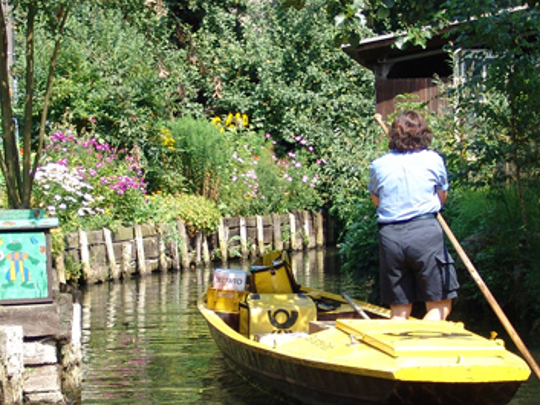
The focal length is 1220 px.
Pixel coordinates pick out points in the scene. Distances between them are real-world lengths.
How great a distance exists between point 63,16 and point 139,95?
1178 cm

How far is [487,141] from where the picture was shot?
13896 mm

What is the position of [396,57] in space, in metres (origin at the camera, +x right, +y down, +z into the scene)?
(2.53, -2.90, 24.27)

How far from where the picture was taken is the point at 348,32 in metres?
9.79

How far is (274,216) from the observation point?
22.5m

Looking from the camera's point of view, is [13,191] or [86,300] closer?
[13,191]

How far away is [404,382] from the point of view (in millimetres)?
7031

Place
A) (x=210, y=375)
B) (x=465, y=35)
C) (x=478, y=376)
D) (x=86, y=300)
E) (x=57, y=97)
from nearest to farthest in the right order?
(x=478, y=376) < (x=210, y=375) < (x=465, y=35) < (x=86, y=300) < (x=57, y=97)

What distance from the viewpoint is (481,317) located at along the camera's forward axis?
45.2 feet

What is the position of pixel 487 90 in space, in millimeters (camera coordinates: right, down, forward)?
(2394, -1230, 13399)

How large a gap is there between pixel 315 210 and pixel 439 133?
701cm

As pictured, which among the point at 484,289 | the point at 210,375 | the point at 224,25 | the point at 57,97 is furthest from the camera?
the point at 224,25

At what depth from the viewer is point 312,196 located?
24256 millimetres

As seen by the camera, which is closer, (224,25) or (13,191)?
(13,191)

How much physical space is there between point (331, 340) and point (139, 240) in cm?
1083

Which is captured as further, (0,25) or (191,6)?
(191,6)

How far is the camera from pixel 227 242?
2065 centimetres

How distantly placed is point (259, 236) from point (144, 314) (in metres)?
7.41

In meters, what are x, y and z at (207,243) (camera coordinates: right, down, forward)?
(-1.06, 0.70, 20.66)

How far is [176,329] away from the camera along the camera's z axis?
13137 millimetres

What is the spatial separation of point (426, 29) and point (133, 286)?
851cm

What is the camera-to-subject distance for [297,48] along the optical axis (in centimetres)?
2679

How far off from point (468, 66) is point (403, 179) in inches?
202
